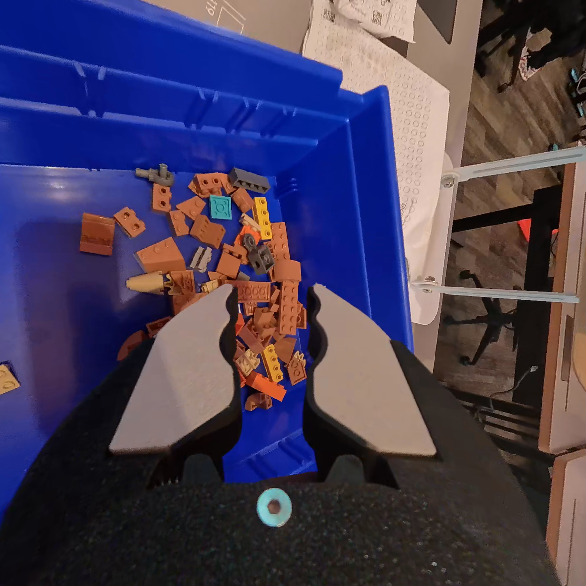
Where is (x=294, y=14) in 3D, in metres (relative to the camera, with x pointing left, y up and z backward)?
(0.000, 0.236, -0.260)

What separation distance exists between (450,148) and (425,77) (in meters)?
0.13

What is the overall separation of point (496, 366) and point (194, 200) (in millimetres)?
3030

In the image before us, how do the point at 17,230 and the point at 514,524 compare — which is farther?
the point at 17,230

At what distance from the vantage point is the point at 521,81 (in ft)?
9.29

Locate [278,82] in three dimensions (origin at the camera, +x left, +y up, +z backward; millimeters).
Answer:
(7, 95, -136)

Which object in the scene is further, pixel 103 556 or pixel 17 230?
pixel 17 230

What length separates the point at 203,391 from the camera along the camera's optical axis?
0.07 metres

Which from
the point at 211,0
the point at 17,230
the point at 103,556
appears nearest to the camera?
the point at 103,556

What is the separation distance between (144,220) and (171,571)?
0.19m

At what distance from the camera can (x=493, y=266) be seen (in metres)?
2.50

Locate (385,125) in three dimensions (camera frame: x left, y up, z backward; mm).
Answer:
(-50, 91, -168)

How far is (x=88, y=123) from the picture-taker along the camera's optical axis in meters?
0.13

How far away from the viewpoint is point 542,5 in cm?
190.1

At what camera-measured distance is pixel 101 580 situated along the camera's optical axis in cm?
3.7

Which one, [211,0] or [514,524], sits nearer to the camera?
[514,524]

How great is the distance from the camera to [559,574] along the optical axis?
3.288ft

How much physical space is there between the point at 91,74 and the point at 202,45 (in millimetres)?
43

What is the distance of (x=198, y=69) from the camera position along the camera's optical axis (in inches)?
4.69

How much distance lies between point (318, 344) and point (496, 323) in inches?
92.24

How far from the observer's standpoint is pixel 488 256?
8.007 ft

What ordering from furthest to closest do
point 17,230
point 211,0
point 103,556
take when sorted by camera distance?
point 211,0, point 17,230, point 103,556

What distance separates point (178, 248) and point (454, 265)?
2.28 metres
